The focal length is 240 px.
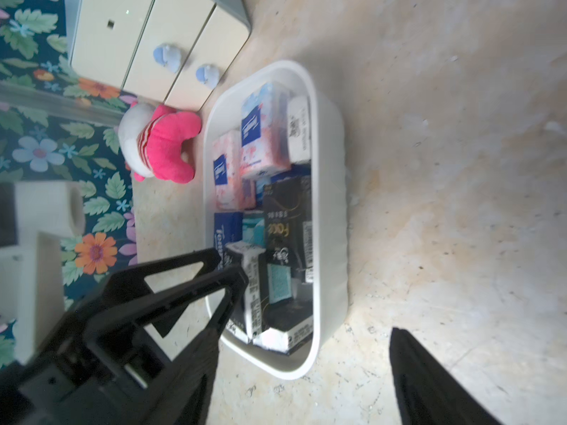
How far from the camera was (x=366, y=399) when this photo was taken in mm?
213

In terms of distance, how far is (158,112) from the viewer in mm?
375

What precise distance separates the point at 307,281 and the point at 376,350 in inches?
3.53

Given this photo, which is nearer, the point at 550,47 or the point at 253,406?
the point at 550,47

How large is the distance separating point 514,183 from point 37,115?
0.929 metres

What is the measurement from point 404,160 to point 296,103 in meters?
0.096

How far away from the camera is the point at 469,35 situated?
157 millimetres

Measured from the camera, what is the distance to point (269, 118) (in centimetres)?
20.5

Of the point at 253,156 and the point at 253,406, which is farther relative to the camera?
the point at 253,406

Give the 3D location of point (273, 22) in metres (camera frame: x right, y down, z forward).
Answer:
(-0.011, -0.216, 0.287)

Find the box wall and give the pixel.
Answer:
(332, 183)

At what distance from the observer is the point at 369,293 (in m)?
0.208

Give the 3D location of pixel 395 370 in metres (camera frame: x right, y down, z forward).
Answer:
(0.042, 0.055, 0.089)

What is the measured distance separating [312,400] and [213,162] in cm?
26.1

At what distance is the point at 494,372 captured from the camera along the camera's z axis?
15.1 cm

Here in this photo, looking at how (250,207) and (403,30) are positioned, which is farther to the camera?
(250,207)

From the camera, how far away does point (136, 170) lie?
0.446 meters

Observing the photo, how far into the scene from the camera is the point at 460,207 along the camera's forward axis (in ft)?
0.533
